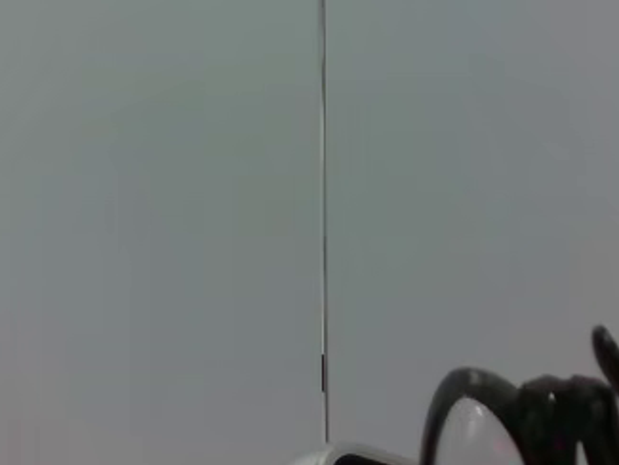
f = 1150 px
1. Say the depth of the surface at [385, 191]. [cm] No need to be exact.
75
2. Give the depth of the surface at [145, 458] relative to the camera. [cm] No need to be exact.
73
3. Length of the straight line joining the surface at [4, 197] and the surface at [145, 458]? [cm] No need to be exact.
19
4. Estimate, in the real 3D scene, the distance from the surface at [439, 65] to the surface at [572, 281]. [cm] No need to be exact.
16
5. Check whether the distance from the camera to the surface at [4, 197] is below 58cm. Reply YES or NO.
NO.
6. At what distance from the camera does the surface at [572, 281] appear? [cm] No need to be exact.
75
